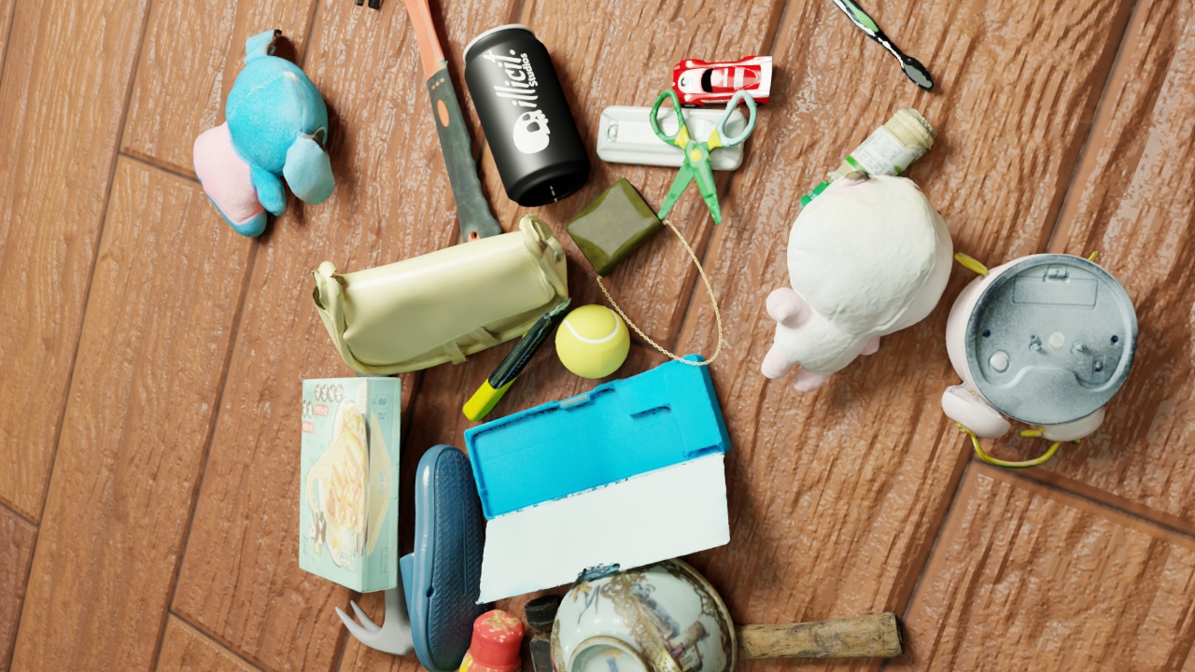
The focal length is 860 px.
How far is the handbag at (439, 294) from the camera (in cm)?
76.1
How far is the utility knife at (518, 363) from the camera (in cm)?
78.5
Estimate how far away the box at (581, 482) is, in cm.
75.9
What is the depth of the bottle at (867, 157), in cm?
67.4
